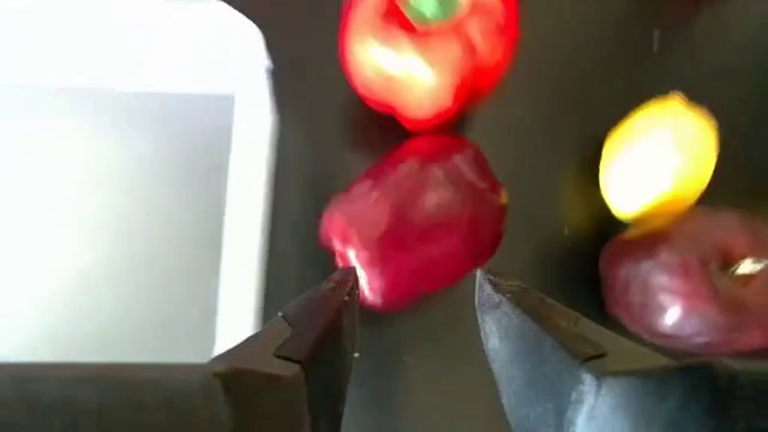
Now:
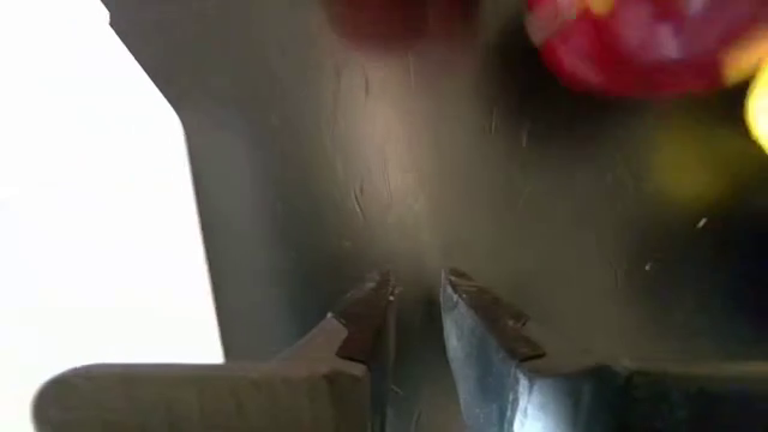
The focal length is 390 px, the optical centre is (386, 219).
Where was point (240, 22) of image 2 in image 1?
[334, 59]
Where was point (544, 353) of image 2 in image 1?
on the gripper
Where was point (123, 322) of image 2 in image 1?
[230, 204]
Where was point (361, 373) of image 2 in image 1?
on the gripper
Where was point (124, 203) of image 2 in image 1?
[247, 141]
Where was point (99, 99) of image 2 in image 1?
[248, 82]
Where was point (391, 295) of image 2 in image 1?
on the gripper
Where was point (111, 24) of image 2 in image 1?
[264, 44]
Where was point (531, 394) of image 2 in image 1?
on the gripper
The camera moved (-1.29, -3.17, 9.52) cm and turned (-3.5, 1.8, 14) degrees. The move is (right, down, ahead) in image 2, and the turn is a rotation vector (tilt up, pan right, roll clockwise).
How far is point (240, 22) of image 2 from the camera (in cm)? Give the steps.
Match in image 1: (334, 59)
Lens distortion: small
Corrected for the turn = (334, 59) rotated by (3.5, -1.8, -14) degrees = (279, 49)
Disparity in x = 279 - 240 = 39 px
Pixels from centre = 279 - 386 = -107 px
Depth = (focal length * move right - pixels from centre * move ahead) / disparity = (390 * (-1.29) - (-107) * 9.52) / 39 = (-503.1 - (-1018.64)) / 39 = 515.54 / 39 = 13.2 cm
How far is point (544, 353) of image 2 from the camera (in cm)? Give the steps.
Match in image 1: it moves with the camera, so can't triangulate
Depth ~ 6.1 cm
